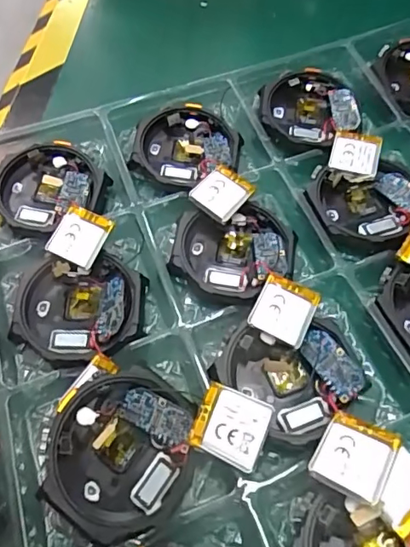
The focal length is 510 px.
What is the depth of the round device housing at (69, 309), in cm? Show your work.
Endpoints: (13, 309), (143, 309)
True size ≈ 5.3 cm
Size in the image = 143 - 13 = 130 px
Distance from the camera = focal length * true size / size in the image = 510 * 5.3 / 130 = 20.8 cm
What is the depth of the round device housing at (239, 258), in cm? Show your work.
Endpoints: (171, 252), (295, 252)
True size ≈ 5.3 cm
Size in the image = 295 - 171 = 124 px
Distance from the camera = focal length * true size / size in the image = 510 * 5.3 / 124 = 21.8 cm
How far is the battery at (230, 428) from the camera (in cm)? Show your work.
Endpoints: (197, 413), (264, 442)
True size ≈ 2.4 cm
Size in the image = sqrt((264 - 197)^2 + (442 - 413)^2) = 73 px
Distance from the camera = focal length * true size / size in the image = 510 * 2.4 / 73 = 16.8 cm
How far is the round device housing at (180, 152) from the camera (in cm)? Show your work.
Endpoints: (132, 147), (241, 147)
True size ≈ 5.4 cm
Size in the image = 241 - 132 = 109 px
Distance from the camera = focal length * true size / size in the image = 510 * 5.4 / 109 = 25.3 cm
